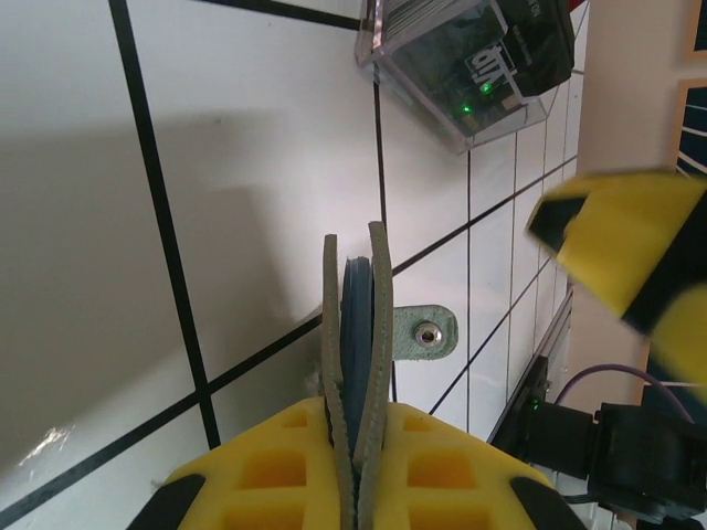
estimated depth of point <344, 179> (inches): 6
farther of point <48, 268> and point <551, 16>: point <551, 16>
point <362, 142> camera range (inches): 7
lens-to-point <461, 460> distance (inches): 3
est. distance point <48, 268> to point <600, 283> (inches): 7
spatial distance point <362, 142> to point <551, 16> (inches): 3
